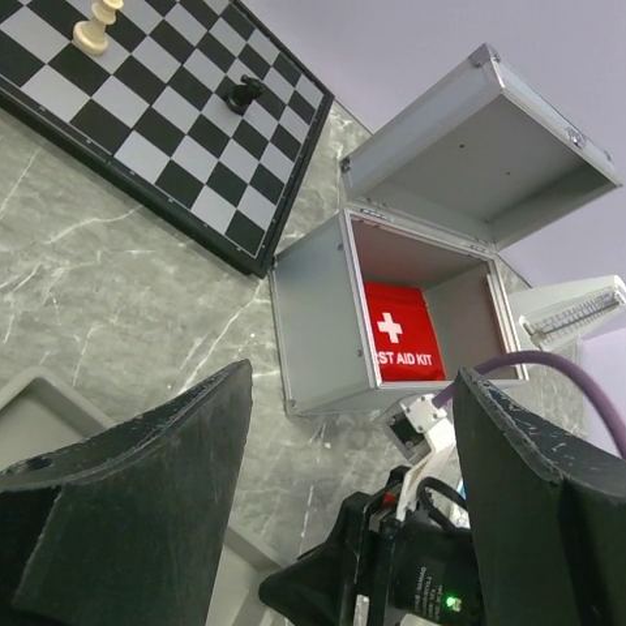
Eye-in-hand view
> Distance, please: fingertips to the white box at <480, 163>. Use cm.
Around 39.2 cm to the white box at <480, 163>.
> Distance, please: fingertips to the tray at <37, 416>. Use cm.
Around 28.0 cm to the tray at <37, 416>.
> Distance, please: fingertips to the white cross. Use cm.
Around 41.4 cm to the white cross.
